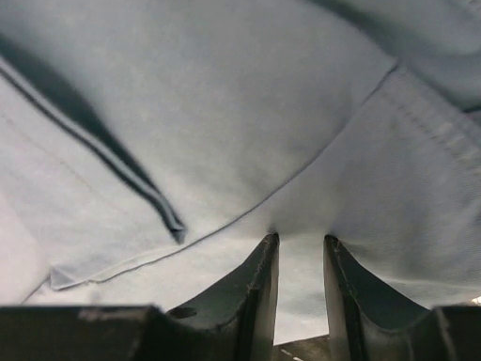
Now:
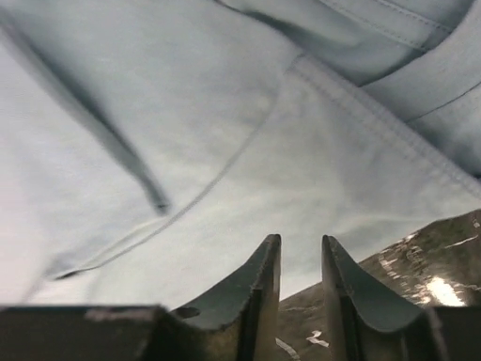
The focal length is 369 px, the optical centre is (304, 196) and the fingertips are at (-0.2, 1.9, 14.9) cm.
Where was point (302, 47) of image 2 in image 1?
[392, 55]
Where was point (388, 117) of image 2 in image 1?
out of view
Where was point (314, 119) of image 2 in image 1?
[394, 153]
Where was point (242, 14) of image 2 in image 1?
[307, 1]
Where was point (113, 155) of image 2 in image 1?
[113, 172]
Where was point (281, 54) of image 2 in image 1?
[360, 64]
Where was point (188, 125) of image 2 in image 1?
[215, 144]
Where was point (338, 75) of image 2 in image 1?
[439, 97]
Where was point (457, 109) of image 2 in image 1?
out of view
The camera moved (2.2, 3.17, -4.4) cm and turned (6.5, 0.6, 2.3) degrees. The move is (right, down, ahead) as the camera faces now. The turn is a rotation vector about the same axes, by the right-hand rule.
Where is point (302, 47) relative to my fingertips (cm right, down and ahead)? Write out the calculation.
In image 1: (392, 55)
Lens distortion: small
With the camera's turn undone = (392, 55) rotated by (-6.5, -0.6, -2.3) degrees = (380, 98)
Disparity in x = 380 - 302 = 78 px
Pixels from centre = 380 - 304 = 76 px
Depth = (focal length * move right - pixels from centre * move ahead) / disparity = (369 * 2.2 - 76 * (-4.4)) / 78 = (811.8 - (-334.4)) / 78 = 1146.2 / 78 = 14.7 cm
Right of the camera = (x - centre x) * depth / focal length = (302 - 304) * 14.7 / 369 = -0.1 cm
Down from the camera = (y - centre y) * depth / focal length = (47 - 196) * 14.7 / 369 = -5.9 cm
From the fingertips = (right, down, depth) - fingertips = (-0.1, -5.9, 14.7) - (-0.2, 1.9, 14.9) = (0.1, -7.8, -0.2) cm
Would closing now pinch that exact spot? no
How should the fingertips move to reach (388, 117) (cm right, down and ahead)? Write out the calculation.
In image 1: out of view, so can't triangulate
Depth ≈ 14.6 cm
Right of the camera = (x - centre x) * depth / focal length = (388 - 304) * 14.6 / 369 = 3.3 cm
Down from the camera = (y - centre y) * depth / focal length = (117 - 196) * 14.6 / 369 = -3.1 cm
From the fingertips = (right, down, depth) - fingertips = (3.3, -3.1, 14.6) - (-0.2, 1.9, 14.9) = (3.5, -5.0, -0.3) cm
Would closing now pinch that exact spot? no
